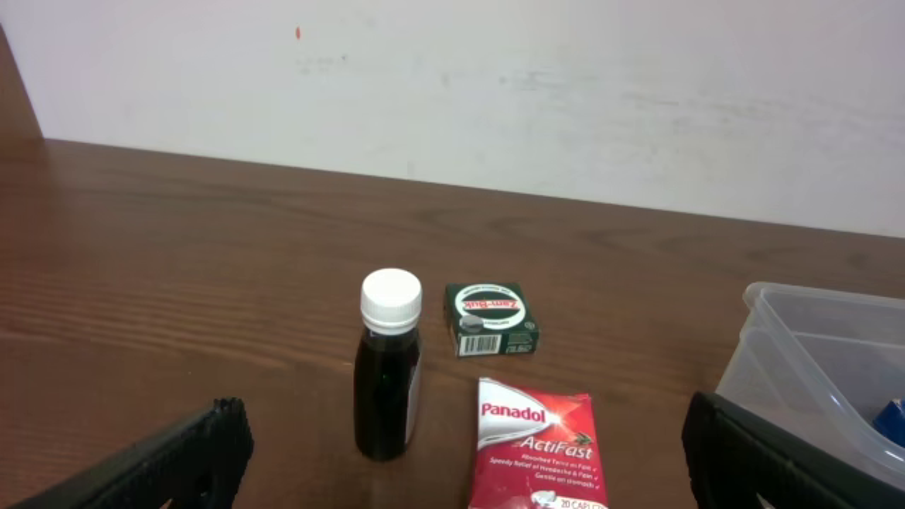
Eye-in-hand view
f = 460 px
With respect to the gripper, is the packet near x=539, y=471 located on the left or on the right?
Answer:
right
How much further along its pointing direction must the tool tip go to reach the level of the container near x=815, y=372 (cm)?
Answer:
10.8
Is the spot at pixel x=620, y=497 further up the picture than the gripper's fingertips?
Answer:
no
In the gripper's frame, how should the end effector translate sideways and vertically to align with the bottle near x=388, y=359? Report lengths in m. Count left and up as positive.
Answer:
[0.033, -0.075]
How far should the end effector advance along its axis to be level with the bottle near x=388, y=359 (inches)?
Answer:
4.4
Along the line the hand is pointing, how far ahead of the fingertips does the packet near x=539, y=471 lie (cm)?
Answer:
9.1
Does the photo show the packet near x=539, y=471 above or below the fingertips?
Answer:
below
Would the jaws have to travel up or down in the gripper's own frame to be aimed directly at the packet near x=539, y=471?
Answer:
down
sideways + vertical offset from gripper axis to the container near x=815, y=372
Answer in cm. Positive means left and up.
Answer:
[-18.0, -8.0]
